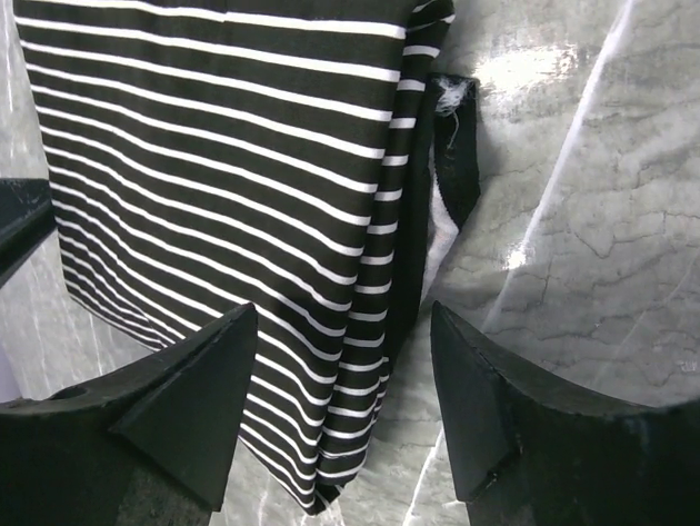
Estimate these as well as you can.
pixel (123, 59) z-depth = 16.6 cm.
pixel (146, 190) distance from viewpoint = 18.1 cm.
range to pixel (31, 433) = 5.0 cm.
depth excess of pixel (266, 443) over pixel (673, 214) = 8.4 cm.
pixel (478, 428) camera depth = 9.1 cm.
depth of pixel (459, 200) = 12.4 cm.
pixel (146, 190)–pixel (478, 428) distance = 15.7 cm.
